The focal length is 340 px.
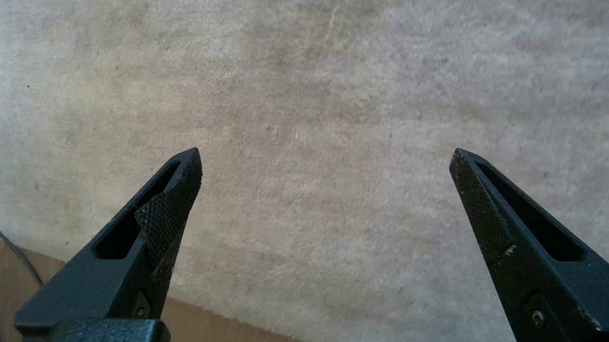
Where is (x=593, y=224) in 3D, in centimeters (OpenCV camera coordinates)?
(29.2, 5.4, 34.0)

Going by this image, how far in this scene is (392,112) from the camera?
0.40m

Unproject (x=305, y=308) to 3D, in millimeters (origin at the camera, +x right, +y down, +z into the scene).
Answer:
(1, 189, 455)

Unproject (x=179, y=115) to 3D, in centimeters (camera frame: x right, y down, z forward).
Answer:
(-19.0, -8.3, 50.3)

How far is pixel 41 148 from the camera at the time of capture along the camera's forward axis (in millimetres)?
622

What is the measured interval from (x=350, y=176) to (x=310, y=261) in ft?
0.42

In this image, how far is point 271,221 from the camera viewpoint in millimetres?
463

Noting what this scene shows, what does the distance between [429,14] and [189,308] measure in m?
0.54

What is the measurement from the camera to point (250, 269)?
48.1 centimetres

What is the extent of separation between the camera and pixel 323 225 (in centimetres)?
43.7

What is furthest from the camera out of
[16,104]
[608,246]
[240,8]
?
[16,104]

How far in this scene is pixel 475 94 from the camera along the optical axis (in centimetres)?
36.7

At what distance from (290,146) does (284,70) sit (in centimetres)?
9.9

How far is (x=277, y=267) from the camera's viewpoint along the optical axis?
464 mm

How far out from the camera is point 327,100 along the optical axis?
1.388ft

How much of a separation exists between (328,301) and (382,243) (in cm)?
10.9

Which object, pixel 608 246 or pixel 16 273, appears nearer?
pixel 608 246

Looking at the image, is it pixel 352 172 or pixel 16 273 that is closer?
pixel 352 172

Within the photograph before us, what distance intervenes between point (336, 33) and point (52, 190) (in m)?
0.60

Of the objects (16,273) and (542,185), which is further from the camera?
(16,273)

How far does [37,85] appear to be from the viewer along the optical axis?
2.003ft

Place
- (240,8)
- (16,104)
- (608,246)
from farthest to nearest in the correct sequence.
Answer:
(16,104) > (240,8) > (608,246)

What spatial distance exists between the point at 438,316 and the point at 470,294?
4.6 cm
